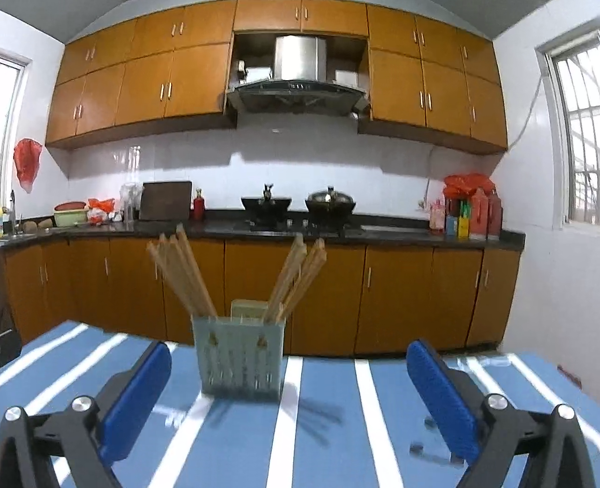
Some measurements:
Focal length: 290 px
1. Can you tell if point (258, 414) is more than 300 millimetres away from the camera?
Yes.
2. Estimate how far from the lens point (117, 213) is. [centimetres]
195 centimetres.
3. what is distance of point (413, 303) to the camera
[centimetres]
160 centimetres.
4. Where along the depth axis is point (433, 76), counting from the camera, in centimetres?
160 centimetres.
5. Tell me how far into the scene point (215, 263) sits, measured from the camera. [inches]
60 inches.
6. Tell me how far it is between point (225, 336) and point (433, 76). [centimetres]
207 centimetres.
